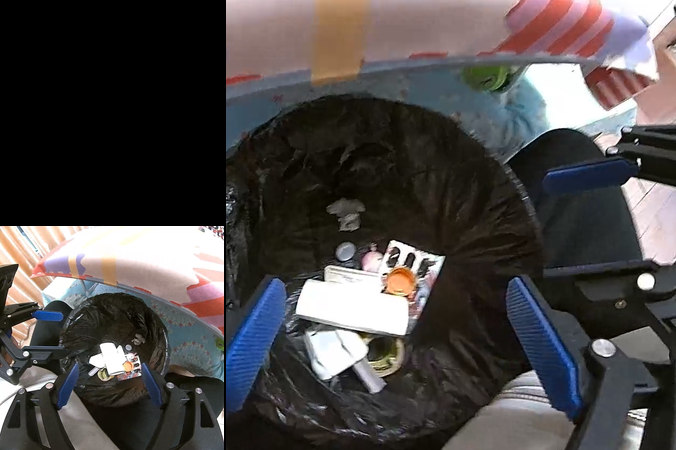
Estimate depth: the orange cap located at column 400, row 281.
32.4 cm
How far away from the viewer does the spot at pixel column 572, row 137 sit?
42.9 cm
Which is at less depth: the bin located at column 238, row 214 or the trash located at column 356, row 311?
the bin
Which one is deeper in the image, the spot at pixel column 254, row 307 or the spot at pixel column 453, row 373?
the spot at pixel column 453, row 373
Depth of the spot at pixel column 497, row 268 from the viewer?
28.4 cm
